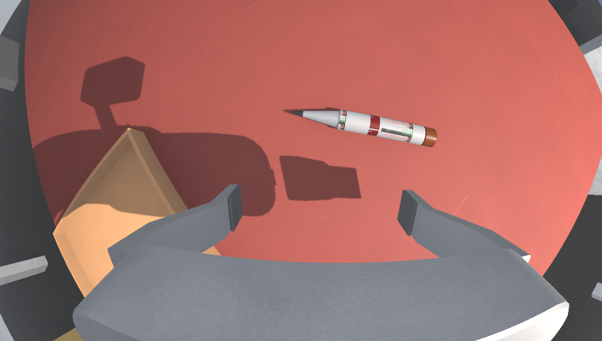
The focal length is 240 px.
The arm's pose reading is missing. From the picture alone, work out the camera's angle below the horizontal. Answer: 87°
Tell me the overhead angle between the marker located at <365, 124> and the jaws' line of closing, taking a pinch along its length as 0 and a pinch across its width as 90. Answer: 7°
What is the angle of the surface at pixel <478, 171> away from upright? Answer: 90°
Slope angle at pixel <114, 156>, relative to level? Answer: 90°
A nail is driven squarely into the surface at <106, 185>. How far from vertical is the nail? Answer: 0°
